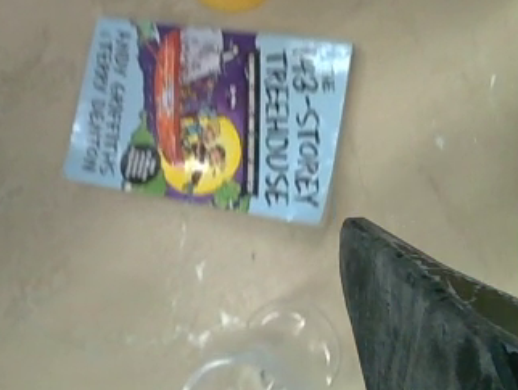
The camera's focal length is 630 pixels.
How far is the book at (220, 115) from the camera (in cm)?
47.4
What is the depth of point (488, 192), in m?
0.416
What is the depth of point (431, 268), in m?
0.107
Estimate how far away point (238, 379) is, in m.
0.279
